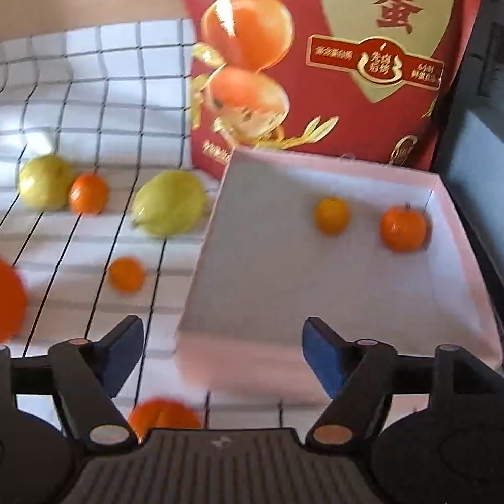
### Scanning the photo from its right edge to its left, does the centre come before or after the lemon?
Before

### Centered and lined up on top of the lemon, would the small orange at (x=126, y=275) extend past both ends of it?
No

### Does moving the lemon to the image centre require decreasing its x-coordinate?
No

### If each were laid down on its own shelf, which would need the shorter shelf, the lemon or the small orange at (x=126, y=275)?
The small orange

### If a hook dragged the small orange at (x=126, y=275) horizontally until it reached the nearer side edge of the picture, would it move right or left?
Left

